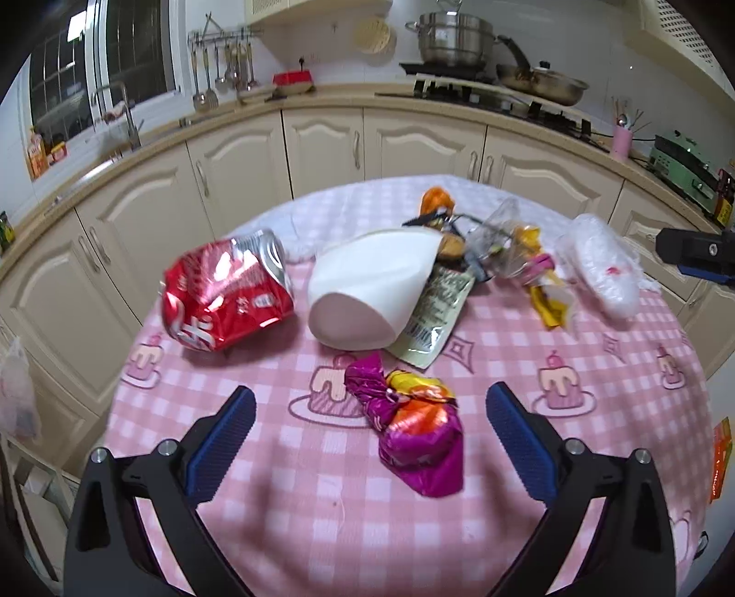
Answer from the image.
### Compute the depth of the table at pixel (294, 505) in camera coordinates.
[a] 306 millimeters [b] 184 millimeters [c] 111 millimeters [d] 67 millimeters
c

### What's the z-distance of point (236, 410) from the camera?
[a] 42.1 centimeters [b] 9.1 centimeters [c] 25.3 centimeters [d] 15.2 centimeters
b

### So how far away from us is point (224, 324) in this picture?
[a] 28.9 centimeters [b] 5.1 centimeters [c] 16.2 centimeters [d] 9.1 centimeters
c

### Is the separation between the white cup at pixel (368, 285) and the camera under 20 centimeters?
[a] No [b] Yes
b

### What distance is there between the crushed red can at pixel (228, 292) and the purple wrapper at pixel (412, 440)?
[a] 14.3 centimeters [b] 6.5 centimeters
a

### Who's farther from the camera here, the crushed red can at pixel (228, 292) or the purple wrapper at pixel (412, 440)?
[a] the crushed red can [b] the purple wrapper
a

